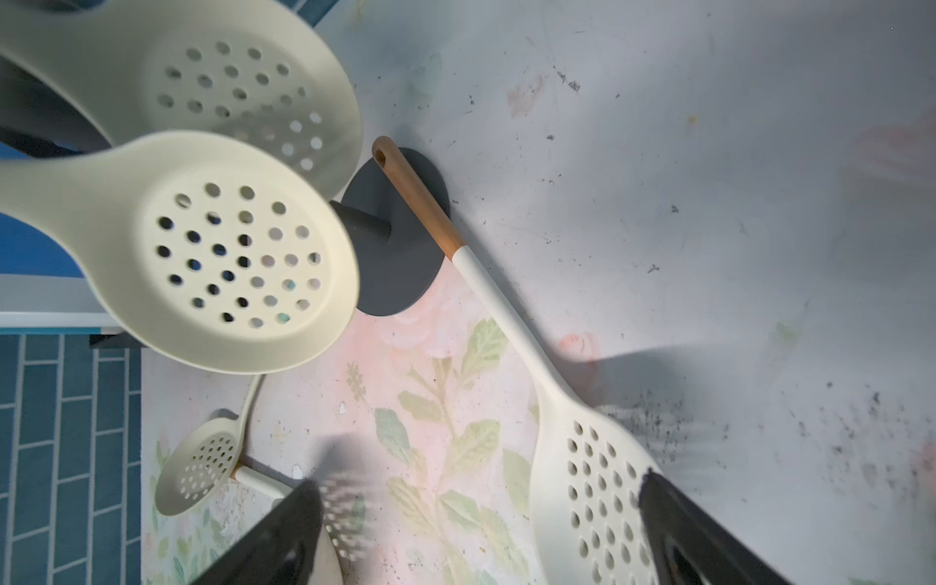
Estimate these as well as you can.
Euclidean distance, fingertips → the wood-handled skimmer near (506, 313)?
13.3 cm
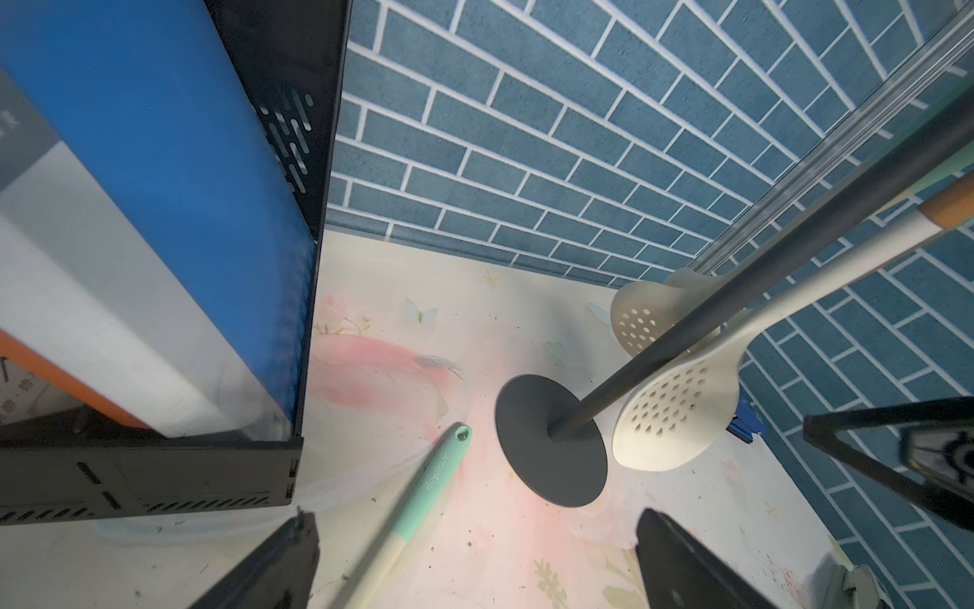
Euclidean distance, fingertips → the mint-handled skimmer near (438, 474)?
20.0 cm
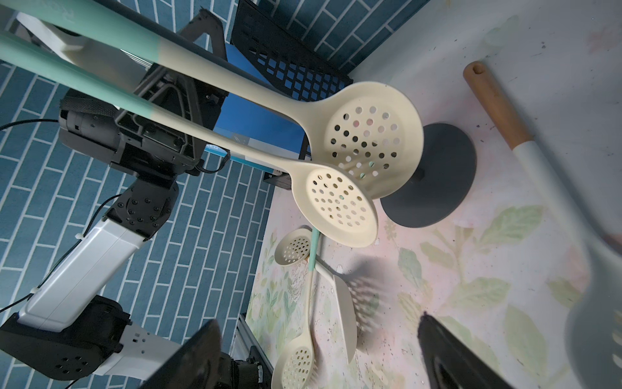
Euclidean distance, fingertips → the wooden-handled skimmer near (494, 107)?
27.8 cm
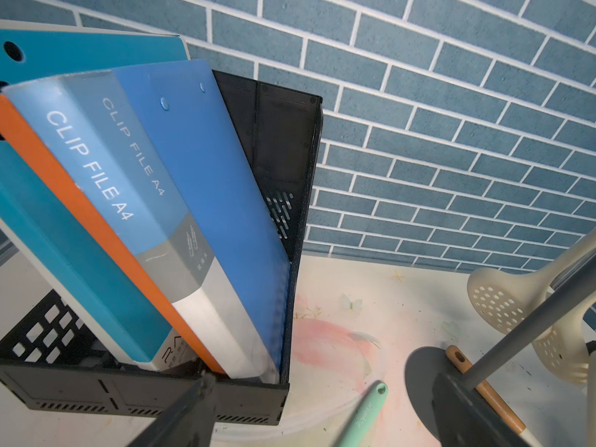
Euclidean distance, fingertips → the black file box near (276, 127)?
32.3 cm
